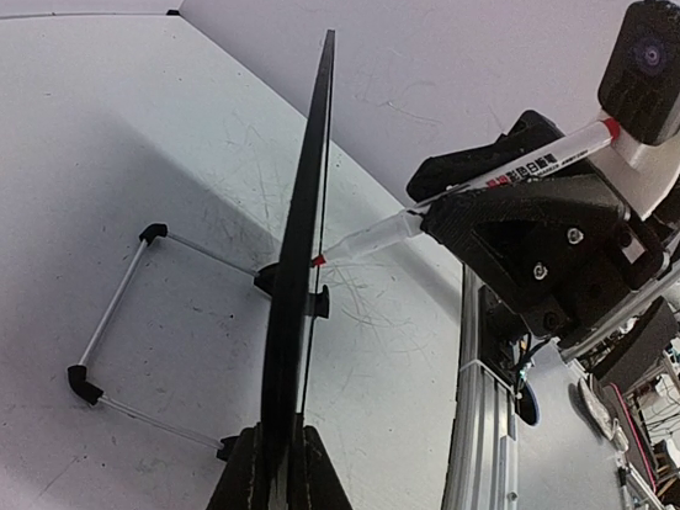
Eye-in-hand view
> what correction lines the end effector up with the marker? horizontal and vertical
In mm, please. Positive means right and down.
(107, -59)
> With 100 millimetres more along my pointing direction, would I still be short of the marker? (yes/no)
No
